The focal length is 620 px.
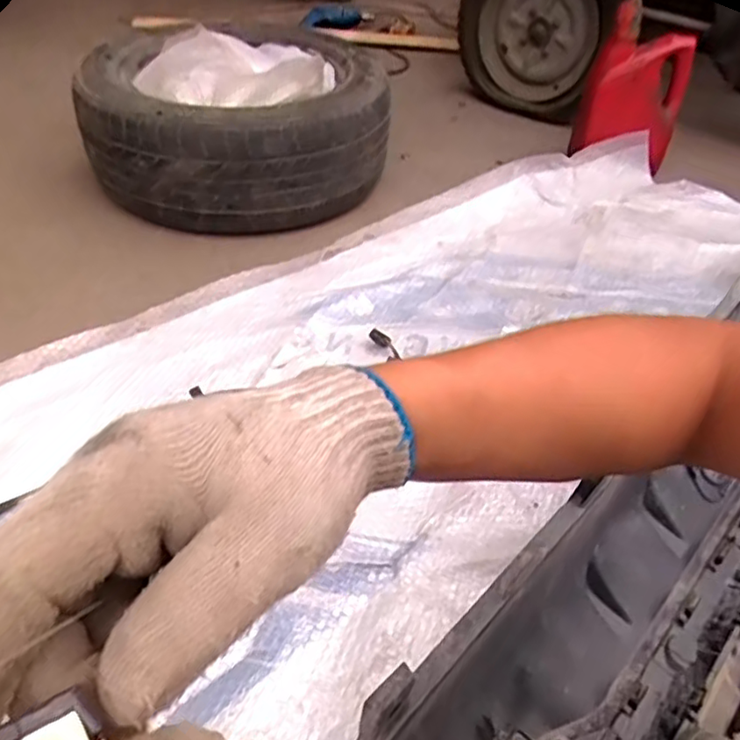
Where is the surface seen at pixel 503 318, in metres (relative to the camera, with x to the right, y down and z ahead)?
(0.213, -0.082, 0.982)

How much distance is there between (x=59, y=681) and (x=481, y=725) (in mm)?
473

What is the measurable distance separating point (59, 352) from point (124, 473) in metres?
0.82

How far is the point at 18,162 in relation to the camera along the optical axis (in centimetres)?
138.0

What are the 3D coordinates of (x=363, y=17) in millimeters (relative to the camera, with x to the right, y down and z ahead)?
(-24, -1308, 2290)

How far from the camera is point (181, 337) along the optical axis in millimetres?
926

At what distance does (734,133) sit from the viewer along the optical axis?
160.9 cm

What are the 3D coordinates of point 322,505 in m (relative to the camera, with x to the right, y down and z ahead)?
(-0.014, 0.040, 0.181)

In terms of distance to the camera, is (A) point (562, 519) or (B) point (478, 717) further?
(B) point (478, 717)

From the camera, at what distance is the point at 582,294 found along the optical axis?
1.08 m

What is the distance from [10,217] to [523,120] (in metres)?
1.33

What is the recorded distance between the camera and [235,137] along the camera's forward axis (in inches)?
39.57

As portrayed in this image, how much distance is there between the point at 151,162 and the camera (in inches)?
41.72

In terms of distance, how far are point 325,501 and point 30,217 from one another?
48.65 inches

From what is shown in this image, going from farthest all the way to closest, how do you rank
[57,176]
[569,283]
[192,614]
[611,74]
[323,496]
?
1. [611,74]
2. [57,176]
3. [569,283]
4. [323,496]
5. [192,614]

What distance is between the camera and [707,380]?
0.29 metres

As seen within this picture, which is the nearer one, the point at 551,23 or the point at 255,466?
the point at 255,466

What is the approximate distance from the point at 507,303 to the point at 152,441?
90.2cm

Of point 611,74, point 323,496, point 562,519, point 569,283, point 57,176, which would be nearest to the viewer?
point 323,496

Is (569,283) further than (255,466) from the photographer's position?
Yes

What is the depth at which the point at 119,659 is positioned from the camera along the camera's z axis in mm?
150

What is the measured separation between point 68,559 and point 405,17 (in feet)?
8.27

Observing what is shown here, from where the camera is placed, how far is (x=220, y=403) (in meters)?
0.18
